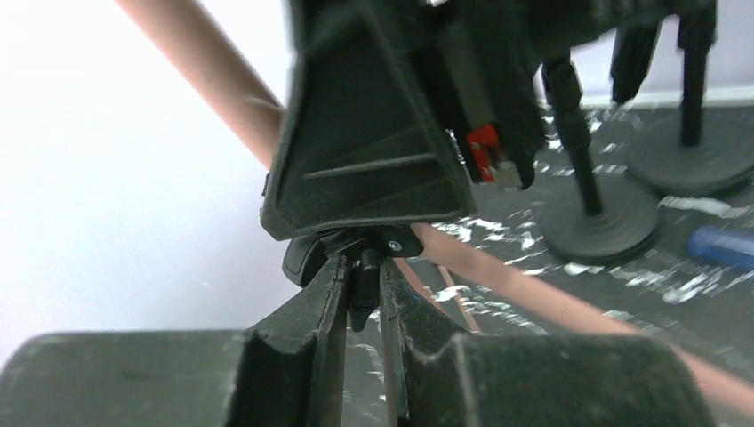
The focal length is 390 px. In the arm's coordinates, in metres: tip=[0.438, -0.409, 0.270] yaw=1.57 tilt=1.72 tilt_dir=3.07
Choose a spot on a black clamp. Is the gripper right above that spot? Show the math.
Black clamp: at (367, 245)
Spot straight below the gripper: (363, 262)
Offset right in the image ≈ 0.006 m
Offset up in the image ≈ -0.002 m
Image right, in the arm's axes = (cos(yaw), sin(yaw)) = (cos(1.57), sin(1.57)) = (0.001, 1.000)
Image up, in the arm's axes = (-sin(yaw), cos(yaw)) = (-1.000, 0.001)
Move = offset right × image right + offset up × image up = 0.006 × (0.001, 1.000) + (-0.002) × (-1.000, 0.001) = (0.002, 0.006) m
New position = tip + move = (0.438, -0.409) + (0.002, 0.006) = (0.440, -0.403) m
Length of the move = √(0.002² + 0.006²) = 0.006 m
Lined up (within 0.02 m)? 0.006 < 0.02, so yes
